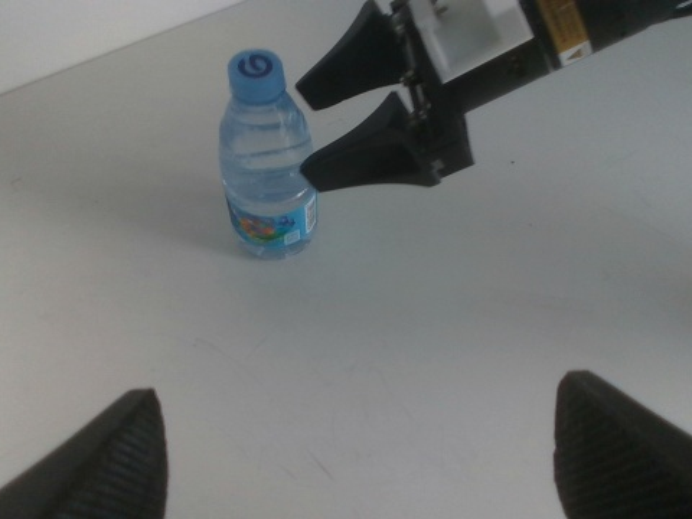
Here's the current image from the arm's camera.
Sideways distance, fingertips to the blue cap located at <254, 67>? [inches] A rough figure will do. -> 2 inches left, approximately.
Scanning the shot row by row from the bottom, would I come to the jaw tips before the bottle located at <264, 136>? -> Yes.
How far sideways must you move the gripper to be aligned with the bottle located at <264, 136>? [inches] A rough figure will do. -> 2 inches left, more or less.
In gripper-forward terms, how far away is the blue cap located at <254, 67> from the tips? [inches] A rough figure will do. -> Still 11 inches.
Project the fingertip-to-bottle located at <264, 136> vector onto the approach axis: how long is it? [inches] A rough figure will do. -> The bottle located at <264, 136>: 12 inches.
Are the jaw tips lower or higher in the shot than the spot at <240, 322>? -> The jaw tips are lower in the shot.
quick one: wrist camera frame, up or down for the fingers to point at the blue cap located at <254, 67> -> Shift up.
